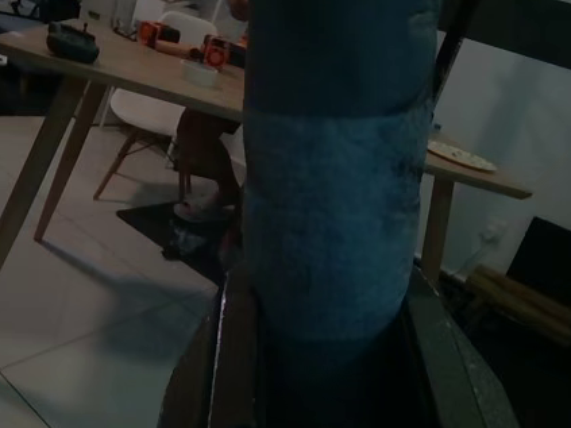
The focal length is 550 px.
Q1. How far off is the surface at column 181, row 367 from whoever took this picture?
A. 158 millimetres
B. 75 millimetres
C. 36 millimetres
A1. B

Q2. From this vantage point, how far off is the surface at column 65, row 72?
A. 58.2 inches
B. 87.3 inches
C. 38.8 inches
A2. C

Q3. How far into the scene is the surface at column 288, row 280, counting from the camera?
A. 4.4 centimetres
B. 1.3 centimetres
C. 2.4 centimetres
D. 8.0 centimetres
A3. D

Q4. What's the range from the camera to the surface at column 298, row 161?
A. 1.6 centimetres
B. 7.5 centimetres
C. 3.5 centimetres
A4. B

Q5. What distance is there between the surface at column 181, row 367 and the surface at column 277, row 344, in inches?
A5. 0.6 inches.

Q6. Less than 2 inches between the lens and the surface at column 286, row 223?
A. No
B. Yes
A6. A

